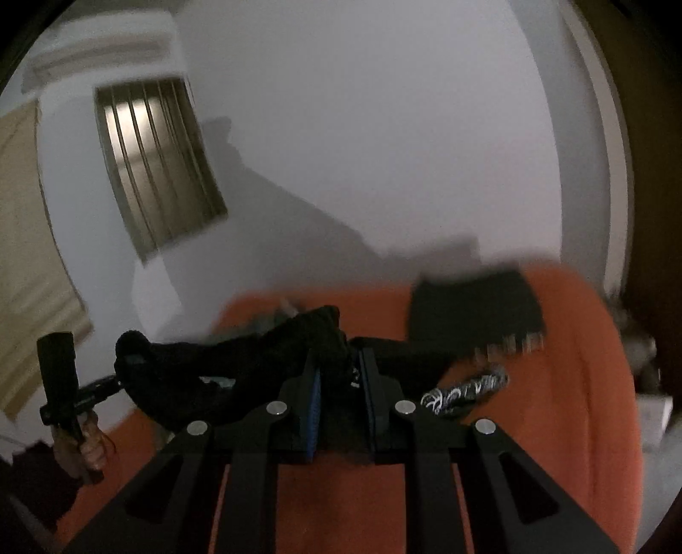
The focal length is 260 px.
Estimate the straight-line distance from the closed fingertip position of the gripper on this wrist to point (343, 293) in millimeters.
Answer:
881

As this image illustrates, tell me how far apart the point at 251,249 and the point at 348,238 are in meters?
0.559

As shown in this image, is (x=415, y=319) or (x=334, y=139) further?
(x=334, y=139)

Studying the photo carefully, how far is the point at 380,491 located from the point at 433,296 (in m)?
0.514

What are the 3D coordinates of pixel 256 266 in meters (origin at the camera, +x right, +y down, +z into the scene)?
(-0.438, -0.107, 1.380)

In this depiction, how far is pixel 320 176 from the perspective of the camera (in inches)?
39.77

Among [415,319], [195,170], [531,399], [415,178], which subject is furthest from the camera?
[195,170]

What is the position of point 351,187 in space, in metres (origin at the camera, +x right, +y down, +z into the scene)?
(0.054, -0.385, 0.981)

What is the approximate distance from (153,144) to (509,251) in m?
1.647

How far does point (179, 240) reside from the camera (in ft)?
3.654

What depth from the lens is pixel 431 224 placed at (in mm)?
927

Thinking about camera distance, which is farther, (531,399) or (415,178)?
(415,178)

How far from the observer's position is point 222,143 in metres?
1.112

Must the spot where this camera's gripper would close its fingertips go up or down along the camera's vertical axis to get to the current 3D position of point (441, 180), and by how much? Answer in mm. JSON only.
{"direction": "up", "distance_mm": 408}

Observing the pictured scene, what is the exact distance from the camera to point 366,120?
0.826 metres

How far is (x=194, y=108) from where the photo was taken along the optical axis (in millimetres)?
1064

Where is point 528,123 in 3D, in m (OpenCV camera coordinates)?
(0.647, -0.550, 0.588)

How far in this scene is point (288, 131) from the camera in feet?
3.160

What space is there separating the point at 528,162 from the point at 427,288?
591 mm

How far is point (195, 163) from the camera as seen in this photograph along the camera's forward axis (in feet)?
3.740

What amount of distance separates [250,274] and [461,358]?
1202mm

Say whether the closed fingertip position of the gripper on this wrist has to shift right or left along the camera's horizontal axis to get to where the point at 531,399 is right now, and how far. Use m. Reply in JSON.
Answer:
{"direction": "right", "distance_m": 0.370}

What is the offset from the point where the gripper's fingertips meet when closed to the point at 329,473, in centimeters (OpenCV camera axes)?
(-1.6, 31.2, 27.2)

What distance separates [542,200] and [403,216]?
0.548 metres

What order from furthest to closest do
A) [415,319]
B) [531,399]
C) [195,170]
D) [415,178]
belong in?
[195,170], [415,178], [415,319], [531,399]

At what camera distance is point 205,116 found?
106.3 cm

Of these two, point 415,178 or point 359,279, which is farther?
point 359,279
